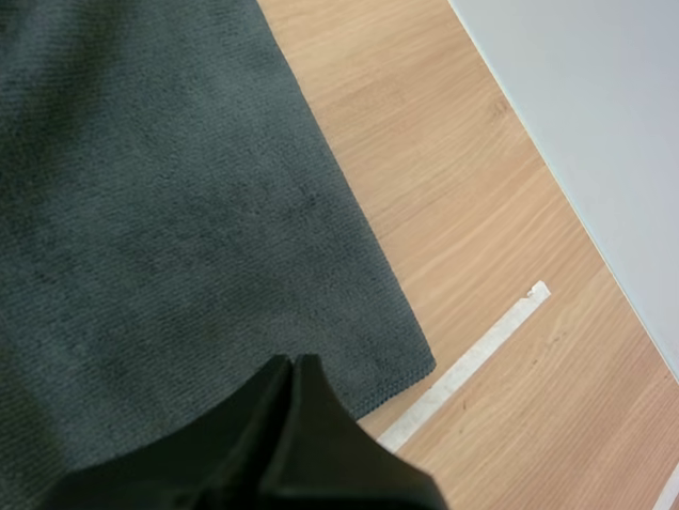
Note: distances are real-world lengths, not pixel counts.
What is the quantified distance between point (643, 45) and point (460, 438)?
1.100 feet

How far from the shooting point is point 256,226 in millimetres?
189

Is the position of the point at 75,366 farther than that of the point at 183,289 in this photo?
No

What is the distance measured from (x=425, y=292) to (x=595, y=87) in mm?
212

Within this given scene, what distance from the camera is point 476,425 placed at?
22.4cm

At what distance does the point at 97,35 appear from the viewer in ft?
0.58

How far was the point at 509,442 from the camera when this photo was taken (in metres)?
0.23

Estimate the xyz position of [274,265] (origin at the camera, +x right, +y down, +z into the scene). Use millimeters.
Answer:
(-29, 5, 188)

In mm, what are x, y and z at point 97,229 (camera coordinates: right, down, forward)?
(-97, -10, 166)

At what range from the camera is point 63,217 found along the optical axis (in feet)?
0.53

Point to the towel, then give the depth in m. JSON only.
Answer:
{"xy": [159, 213], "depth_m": 0.175}

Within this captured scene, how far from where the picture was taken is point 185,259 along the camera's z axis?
175mm

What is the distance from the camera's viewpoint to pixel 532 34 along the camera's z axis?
283 millimetres

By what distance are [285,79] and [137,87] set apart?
0.230ft

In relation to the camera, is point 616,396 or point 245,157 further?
point 616,396

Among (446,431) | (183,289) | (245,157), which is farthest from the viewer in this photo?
(446,431)

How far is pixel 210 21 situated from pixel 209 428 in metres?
0.20

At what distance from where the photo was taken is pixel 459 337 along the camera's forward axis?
22.9 centimetres
